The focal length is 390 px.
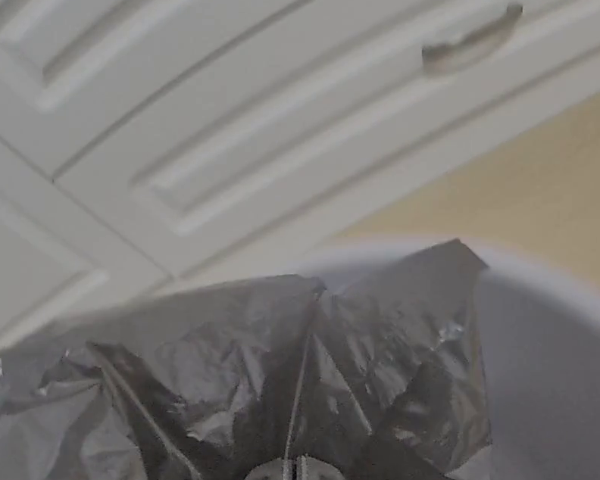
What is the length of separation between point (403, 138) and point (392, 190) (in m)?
0.076

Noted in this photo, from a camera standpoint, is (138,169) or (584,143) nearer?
(138,169)

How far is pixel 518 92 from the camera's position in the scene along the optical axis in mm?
390

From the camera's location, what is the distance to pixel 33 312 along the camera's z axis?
17.00 inches

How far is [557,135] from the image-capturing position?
0.412m

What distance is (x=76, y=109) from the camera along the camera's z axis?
0.287m

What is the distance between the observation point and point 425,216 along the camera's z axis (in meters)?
0.439

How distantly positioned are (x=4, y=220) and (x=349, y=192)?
1.214 ft

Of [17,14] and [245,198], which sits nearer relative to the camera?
[17,14]

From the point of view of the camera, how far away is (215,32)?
0.913ft

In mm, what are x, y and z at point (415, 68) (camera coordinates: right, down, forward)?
(107, -159, 341)

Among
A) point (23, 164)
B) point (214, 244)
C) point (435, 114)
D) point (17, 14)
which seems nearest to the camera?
point (17, 14)

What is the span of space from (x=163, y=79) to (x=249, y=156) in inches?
4.26

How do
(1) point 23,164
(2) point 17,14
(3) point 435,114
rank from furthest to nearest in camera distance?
(3) point 435,114 → (1) point 23,164 → (2) point 17,14

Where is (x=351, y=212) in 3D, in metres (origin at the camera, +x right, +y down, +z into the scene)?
(0.062, -0.033, 0.462)

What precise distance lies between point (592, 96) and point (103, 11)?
0.543m

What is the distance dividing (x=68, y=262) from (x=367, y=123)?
1.154 ft

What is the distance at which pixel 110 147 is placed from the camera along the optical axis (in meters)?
0.320

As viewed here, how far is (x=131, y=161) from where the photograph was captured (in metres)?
0.335

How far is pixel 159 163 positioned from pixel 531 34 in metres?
0.386

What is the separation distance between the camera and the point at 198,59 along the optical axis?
29.0cm

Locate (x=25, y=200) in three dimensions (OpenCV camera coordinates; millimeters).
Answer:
(-264, -41, 327)
